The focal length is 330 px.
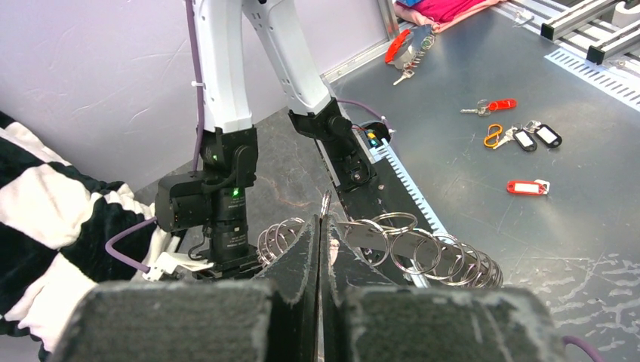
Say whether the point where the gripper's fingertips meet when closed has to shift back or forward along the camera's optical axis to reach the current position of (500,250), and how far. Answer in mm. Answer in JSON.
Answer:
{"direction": "forward", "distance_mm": 297}

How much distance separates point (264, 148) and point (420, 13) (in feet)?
1.702

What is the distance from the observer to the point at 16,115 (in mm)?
740

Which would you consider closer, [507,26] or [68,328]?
[68,328]

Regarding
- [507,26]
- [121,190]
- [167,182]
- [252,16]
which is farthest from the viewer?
[121,190]

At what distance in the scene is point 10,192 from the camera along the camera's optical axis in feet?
1.870

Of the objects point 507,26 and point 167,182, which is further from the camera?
point 507,26

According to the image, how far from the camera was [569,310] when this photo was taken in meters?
0.378

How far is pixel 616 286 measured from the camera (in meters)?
0.374

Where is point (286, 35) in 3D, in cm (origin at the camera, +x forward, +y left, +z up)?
(45.5, 5.4, 20.5)

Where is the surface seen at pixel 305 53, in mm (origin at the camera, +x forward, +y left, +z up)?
(487, 30, 193)

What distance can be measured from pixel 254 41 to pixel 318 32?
6.26 inches

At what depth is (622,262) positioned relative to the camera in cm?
38.5

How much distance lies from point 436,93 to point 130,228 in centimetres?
66.8

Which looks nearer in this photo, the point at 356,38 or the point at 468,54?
the point at 468,54

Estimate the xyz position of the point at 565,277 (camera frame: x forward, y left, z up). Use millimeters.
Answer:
(398, -297, -118)

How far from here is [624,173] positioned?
44.0cm

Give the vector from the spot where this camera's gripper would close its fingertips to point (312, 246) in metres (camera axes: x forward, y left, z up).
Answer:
(-0.043, 0.002, -0.002)

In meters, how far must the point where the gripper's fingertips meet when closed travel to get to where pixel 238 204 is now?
0.325

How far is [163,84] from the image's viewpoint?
0.783 meters

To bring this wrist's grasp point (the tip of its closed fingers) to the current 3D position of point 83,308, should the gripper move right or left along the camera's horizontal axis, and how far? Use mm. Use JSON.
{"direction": "left", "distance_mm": 23}

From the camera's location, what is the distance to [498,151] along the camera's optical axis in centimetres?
53.6

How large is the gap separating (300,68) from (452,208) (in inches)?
12.61

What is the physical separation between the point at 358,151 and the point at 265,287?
0.610m

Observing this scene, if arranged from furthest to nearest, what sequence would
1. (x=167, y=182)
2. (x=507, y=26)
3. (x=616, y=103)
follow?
(x=507, y=26) → (x=616, y=103) → (x=167, y=182)

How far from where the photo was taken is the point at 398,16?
2.869 feet

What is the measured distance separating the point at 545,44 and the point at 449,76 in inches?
7.19
